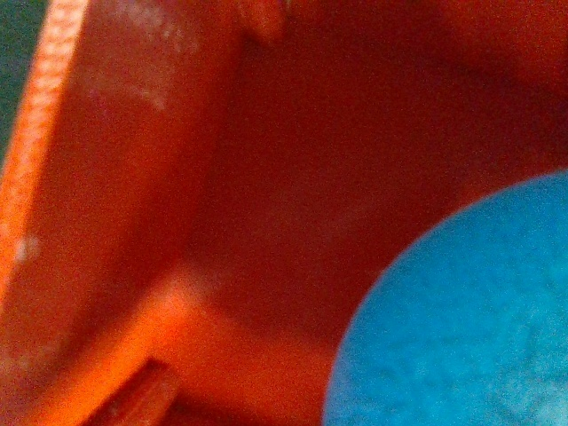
Q1. Tell me how far into the scene the spot at (353, 245) sits, measured from the camera. Use m. Reply in plain English.
A1. Seen from the camera, the spot at (353, 245) lies at a depth of 0.127 meters.

Q2. Tell me how far into the scene the spot at (260, 396) sits, measured from the camera. Use m. Reply in plain English.
A2. Seen from the camera, the spot at (260, 396) lies at a depth of 0.128 meters.

Q3. Tell me how far into the scene the spot at (192, 196) sits, measured from the camera. Use m. Reply in plain English.
A3. Seen from the camera, the spot at (192, 196) lies at a depth of 0.120 meters.

Q4. Tell me how far into the scene the spot at (43, 261) sits, measured from the camera. Use m. Reply in plain English.
A4. Seen from the camera, the spot at (43, 261) lies at a depth of 0.056 meters.

Q5. Tell me how far into the scene the spot at (6, 83) sits, measured from the camera. Use m. Reply in plain English.
A5. Seen from the camera, the spot at (6, 83) lies at a depth of 0.132 meters.

Q6. Tell me how far into the scene the spot at (292, 387) sits, measured from the camera. Use m. Reply in plain English.
A6. Seen from the camera, the spot at (292, 387) lies at a depth of 0.128 meters.

Q7. What distance is the spot at (175, 382) from the camera at, in m? Reply in plain English.
A7. The picture puts the spot at (175, 382) at a depth of 0.125 meters.

